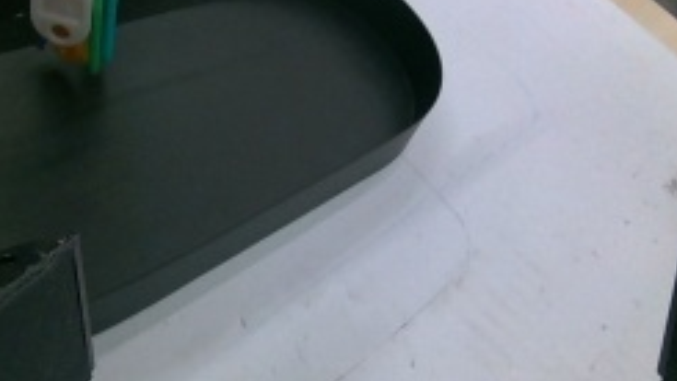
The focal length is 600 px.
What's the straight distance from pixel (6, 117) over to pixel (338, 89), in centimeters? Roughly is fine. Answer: That's roughly 16 centimeters.
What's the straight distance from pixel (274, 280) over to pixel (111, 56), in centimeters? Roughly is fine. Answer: That's roughly 13 centimeters.
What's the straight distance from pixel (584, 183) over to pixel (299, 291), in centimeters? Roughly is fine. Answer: That's roughly 20 centimeters.
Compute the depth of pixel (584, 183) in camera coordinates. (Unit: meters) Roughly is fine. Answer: 0.36 meters or so.
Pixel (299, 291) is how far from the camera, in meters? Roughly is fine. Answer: That's 0.24 meters.
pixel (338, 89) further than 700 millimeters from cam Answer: no
